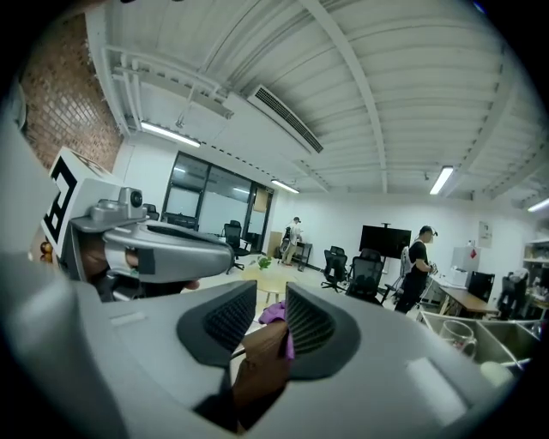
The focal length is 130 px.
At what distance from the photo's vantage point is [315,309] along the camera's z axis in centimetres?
6.0

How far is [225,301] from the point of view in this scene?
0.212ft

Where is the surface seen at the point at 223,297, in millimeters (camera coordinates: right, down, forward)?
(-32, 60, 69)

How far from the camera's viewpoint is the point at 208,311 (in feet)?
0.174

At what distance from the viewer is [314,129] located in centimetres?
203.1

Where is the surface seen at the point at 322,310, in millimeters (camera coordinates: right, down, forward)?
(26, 58, 56)

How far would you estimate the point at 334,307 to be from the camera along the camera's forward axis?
5.6 cm

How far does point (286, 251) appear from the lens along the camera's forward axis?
3.465 metres

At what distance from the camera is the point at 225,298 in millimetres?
67

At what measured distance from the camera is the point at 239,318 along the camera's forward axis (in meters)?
0.074

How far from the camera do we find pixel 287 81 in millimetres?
1300
